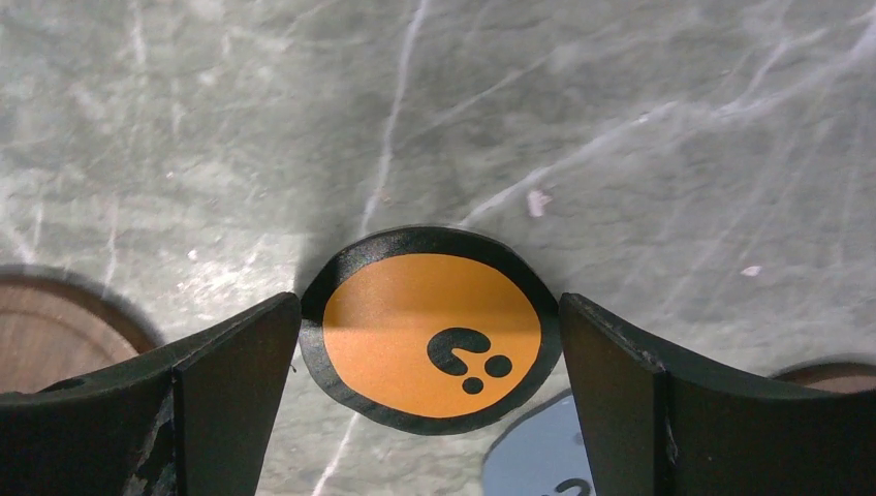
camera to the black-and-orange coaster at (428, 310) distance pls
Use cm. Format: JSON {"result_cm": 15.2}
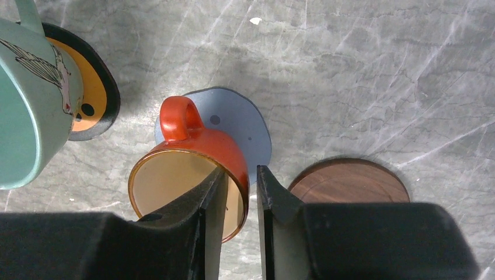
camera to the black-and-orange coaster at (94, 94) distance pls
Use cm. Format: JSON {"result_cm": 17.4}
